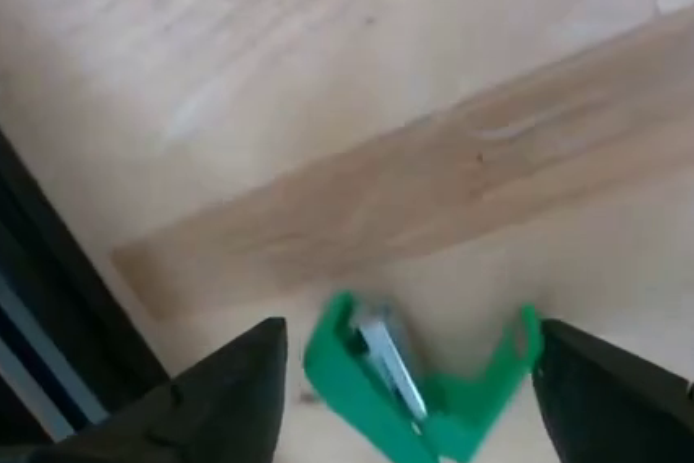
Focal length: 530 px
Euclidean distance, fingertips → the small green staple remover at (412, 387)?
1.1 cm.
